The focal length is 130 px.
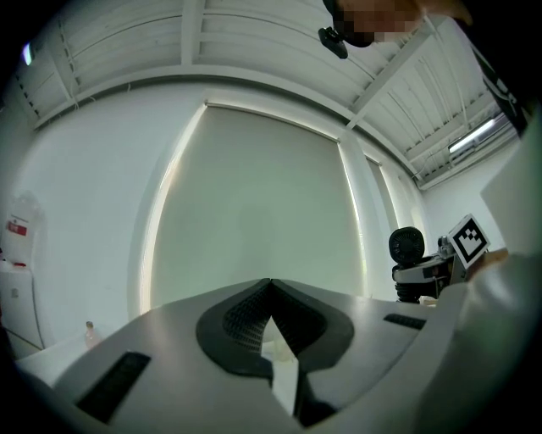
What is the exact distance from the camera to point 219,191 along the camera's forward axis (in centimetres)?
74.6

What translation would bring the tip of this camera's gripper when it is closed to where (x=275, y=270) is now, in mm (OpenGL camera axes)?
(19, -260, -595)

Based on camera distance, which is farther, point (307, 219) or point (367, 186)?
point (367, 186)

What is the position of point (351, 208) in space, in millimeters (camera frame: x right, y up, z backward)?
(776, 74, -1109)

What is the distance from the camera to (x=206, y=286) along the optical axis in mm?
564

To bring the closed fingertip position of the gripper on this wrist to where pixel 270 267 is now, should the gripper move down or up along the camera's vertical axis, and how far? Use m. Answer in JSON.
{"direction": "down", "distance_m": 0.238}

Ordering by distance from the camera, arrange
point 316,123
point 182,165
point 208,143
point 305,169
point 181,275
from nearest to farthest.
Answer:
point 181,275 < point 182,165 < point 208,143 < point 305,169 < point 316,123

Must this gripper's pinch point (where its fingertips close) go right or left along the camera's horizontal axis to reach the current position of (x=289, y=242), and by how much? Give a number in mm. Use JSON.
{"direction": "right", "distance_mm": 106}

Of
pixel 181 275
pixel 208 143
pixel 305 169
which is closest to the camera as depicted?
pixel 181 275

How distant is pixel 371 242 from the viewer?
3.233 feet

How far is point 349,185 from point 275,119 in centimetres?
104.7

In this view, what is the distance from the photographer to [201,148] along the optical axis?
2.609ft

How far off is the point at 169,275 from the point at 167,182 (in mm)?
531

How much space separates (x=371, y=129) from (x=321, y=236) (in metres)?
1.807

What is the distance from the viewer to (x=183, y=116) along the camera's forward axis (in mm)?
680

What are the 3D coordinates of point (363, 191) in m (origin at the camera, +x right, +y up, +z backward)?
(0.933, 0.249, -1.114)

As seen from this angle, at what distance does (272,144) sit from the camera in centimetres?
102.1

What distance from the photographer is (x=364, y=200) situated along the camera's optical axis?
1.099 meters

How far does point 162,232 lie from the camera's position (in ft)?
1.864

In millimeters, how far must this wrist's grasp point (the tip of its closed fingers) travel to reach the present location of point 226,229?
636

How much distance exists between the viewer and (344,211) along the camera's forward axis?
1.058 metres

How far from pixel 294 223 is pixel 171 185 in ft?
2.695

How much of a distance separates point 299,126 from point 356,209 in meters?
1.088

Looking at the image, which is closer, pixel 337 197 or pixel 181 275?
pixel 181 275

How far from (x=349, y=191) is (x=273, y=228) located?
94.3 cm

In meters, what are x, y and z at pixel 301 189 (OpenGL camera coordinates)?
(0.239, 0.211, -0.962)

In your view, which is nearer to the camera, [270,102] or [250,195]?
[250,195]
